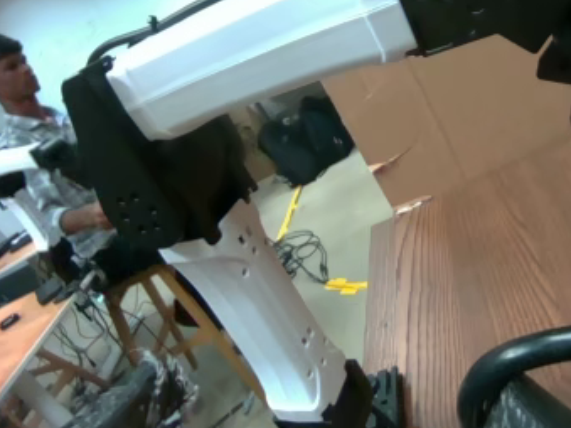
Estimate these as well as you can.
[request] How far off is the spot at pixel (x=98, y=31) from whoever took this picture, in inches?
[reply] around 155.7 in
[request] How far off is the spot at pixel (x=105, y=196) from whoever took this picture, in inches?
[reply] around 14.5 in
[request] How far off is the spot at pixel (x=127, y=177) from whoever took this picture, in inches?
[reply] around 13.9 in
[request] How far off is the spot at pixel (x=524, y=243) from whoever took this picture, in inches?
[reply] around 29.6 in
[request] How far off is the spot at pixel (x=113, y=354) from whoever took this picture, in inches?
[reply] around 116.6 in
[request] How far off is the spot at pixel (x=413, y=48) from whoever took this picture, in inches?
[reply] around 9.3 in
